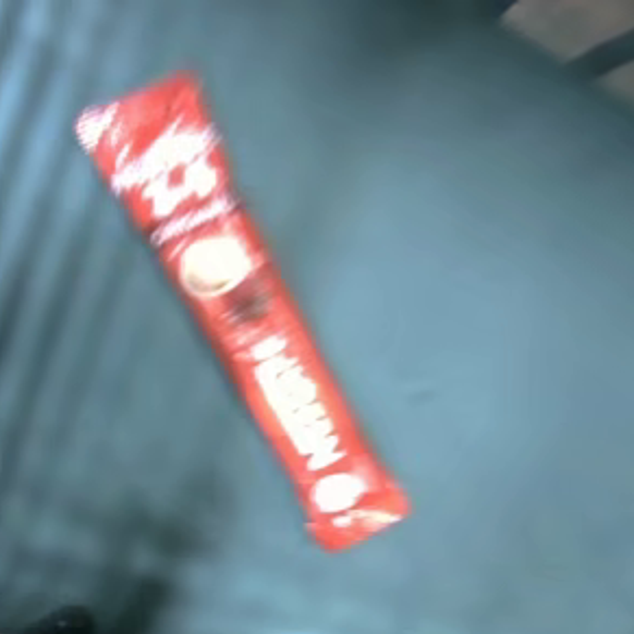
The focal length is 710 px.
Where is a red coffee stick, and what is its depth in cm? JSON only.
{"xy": [147, 133], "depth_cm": 19.6}
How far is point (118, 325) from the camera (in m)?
0.214
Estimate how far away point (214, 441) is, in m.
0.232
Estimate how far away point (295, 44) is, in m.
0.205
